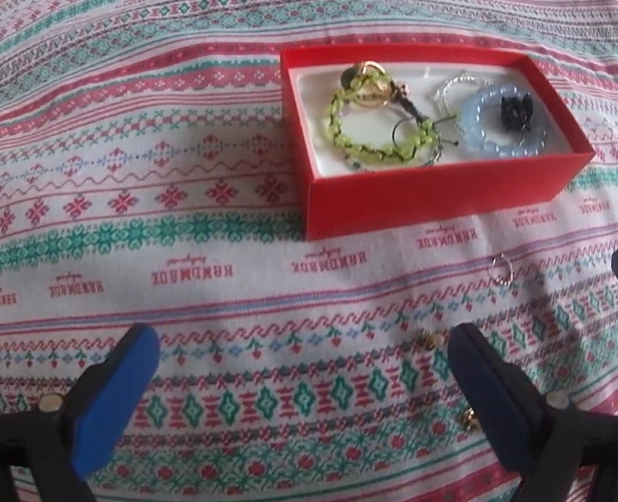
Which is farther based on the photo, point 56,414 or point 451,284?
point 451,284

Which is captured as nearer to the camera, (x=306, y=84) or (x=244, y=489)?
(x=244, y=489)

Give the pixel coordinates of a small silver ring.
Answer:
(502, 267)

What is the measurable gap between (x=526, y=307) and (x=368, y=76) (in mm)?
160

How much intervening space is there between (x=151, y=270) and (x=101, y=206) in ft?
0.17

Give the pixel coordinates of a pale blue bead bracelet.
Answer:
[506,127]

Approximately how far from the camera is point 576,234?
0.20m

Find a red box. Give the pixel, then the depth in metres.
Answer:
(431, 198), 0.170 metres

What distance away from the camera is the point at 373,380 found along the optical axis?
16.1 centimetres

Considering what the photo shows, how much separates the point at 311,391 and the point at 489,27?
363 mm

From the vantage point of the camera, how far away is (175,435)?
0.14 metres

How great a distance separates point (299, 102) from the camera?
155 millimetres

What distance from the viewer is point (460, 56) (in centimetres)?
19.0

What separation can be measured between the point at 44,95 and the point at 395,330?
317 mm

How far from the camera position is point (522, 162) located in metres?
0.15

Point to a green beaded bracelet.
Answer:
[373,129]

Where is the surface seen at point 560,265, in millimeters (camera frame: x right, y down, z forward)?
(161, 12, 186)

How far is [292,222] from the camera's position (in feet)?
0.63

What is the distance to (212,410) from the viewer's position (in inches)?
5.95

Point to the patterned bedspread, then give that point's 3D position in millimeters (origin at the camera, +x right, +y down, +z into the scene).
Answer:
(86,223), at (-121, -13, 165)

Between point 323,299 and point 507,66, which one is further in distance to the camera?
point 507,66

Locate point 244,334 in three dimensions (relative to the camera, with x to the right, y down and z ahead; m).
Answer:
(-0.030, 0.039, 0.162)
